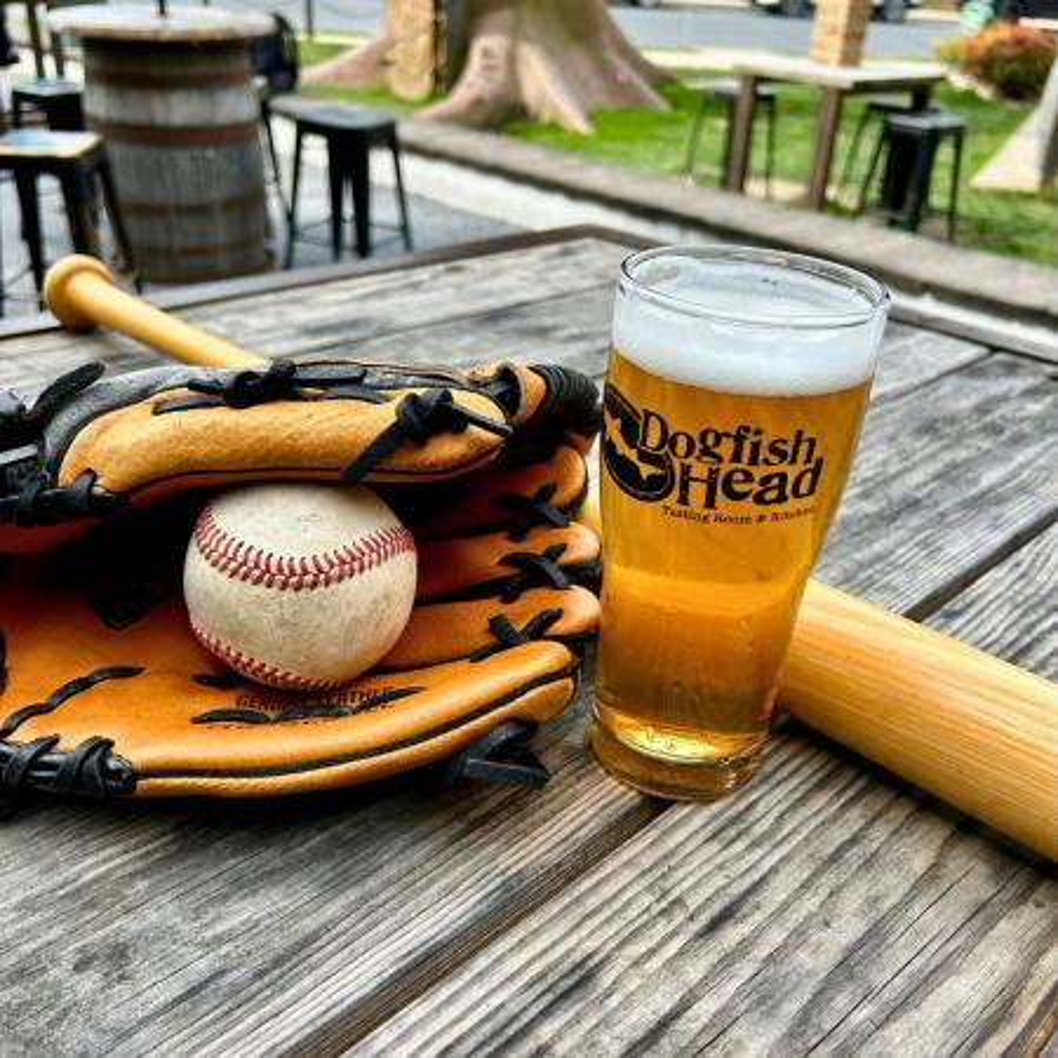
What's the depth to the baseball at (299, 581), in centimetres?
51.4 cm.
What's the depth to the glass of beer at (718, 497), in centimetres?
48.5 cm.
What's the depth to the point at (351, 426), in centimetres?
51.2 cm.
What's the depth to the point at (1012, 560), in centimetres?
73.0 cm.
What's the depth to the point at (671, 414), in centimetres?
48.5 cm.
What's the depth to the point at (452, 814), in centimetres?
53.0 cm.
